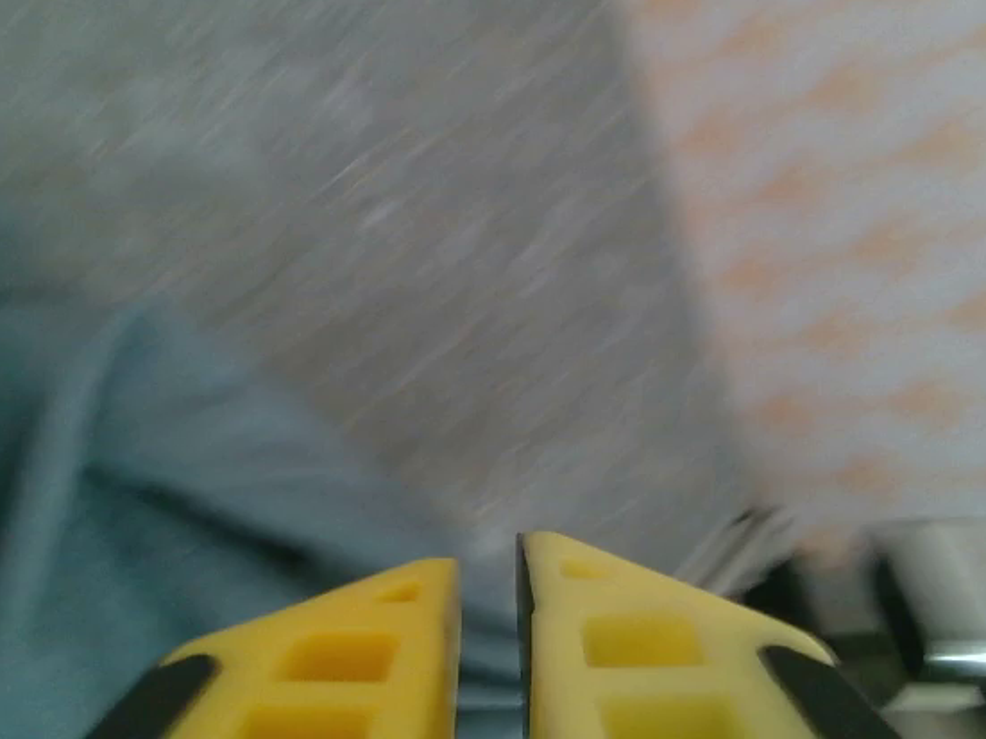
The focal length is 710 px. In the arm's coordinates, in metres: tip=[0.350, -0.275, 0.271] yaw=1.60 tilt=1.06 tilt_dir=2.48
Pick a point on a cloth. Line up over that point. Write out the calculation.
Cloth: pixel (76, 489)
Where the gripper would land: (12, 541)
Gap right in the image ≈ 0.021 m
Gap up in the image ≈ 0.017 m
Image right, in the arm's axes = (cos(yaw), sin(yaw)) = (cos(1.60), sin(1.60)) = (-0.029, 1.000)
Image up, in the arm's axes = (-sin(yaw), cos(yaw)) = (-1.000, -0.029)
Move = gap right × image right + gap up × image up = 0.021 × (-0.029, 1.000) + 0.017 × (-1.000, -0.029) = (-0.018, 0.021) m
New position = tip + move = (0.350, -0.275) + (-0.018, 0.021) = (0.332, -0.254) m
Length of the move = √((-0.018)² + 0.021²) = 0.028 m
Already lined up (within 0.02 m)? 0.028 ≥ 0.02, so no
